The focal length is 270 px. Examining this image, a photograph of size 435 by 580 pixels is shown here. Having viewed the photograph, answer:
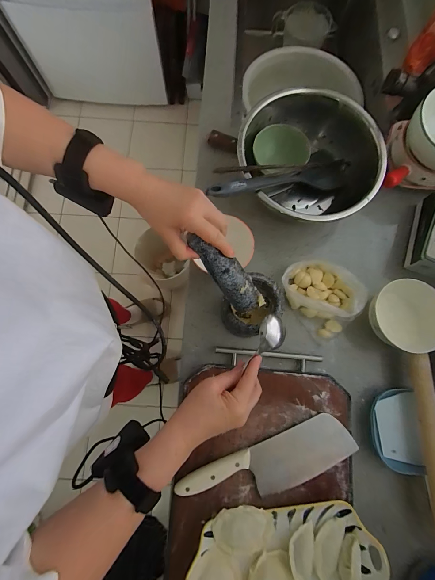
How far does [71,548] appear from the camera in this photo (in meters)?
0.250

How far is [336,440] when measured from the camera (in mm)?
457

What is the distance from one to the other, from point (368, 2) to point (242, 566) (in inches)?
52.66

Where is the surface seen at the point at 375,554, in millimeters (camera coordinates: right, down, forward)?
(230, 386, 396)

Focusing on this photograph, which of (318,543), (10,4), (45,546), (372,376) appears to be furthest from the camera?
(10,4)

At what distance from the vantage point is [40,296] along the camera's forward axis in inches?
10.99

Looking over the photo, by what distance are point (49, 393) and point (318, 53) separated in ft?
3.504

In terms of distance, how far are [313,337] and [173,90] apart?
1665mm

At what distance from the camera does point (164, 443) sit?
302 millimetres

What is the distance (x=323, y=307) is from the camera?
48.7 centimetres

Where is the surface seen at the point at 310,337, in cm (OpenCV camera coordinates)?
(17.8, 9.1, 52.1)

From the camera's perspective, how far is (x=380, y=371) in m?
0.508

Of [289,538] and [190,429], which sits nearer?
[190,429]

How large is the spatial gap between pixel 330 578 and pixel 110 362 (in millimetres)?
459

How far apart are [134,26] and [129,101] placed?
0.347 metres

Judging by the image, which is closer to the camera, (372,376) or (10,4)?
(372,376)

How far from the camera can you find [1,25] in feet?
3.631

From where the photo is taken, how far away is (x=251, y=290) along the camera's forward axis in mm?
387

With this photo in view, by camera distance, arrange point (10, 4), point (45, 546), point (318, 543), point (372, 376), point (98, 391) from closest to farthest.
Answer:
point (45, 546) → point (98, 391) → point (318, 543) → point (372, 376) → point (10, 4)

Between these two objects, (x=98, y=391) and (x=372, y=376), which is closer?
(x=98, y=391)

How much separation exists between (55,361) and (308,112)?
622mm

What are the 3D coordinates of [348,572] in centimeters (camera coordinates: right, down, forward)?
(19.2, 41.3, 39.6)

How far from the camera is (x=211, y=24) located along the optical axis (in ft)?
2.545
